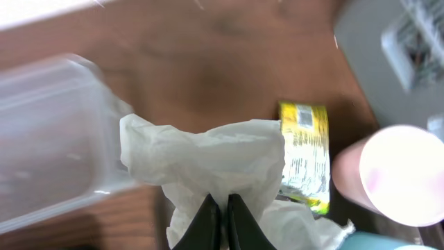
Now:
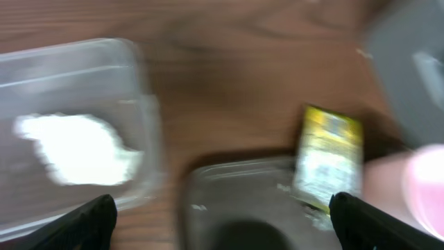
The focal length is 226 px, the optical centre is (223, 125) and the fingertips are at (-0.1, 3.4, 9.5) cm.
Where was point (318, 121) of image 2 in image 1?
[291, 117]
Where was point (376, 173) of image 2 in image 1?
[342, 162]
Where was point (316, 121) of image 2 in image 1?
[289, 117]
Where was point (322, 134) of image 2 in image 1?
[295, 129]
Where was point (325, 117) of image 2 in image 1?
[297, 112]
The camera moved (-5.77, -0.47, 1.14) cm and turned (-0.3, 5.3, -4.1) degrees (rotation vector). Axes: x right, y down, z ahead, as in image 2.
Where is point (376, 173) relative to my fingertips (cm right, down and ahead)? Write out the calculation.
Match in image 1: (342, 162)
Lens distortion: small
With the camera's turn undone = (342, 162) rotated by (0.3, -5.3, 4.1) degrees = (314, 167)
Shift in x = 314 − 376 = -62 px
Pixels from centre = 314 − 223 = 91 px
Depth = (focal length × move right − pixels from centre × move ahead) ÷ shift = (226 × (-5.77) − 91 × 1.14) ÷ (-62) = (-1304.02 − 103.74) ÷ (-62) = -1407.76 ÷ (-62) = 22.7 cm
Right of the camera = (x − centre x) × depth ÷ focal length = (376 − 223) × 22.7 ÷ 226 = 15.4 cm
Down from the camera = (y − centre y) × depth ÷ focal length = (173 − 125) × 22.7 ÷ 226 = 4.8 cm
From the fingertips = (right, down, depth) − fingertips = (15.4, 4.8, 22.7) − (-0.1, 3.4, 9.5) = (15.5, 1.4, 13.2) cm
Would the fingertips close on that exact spot? no
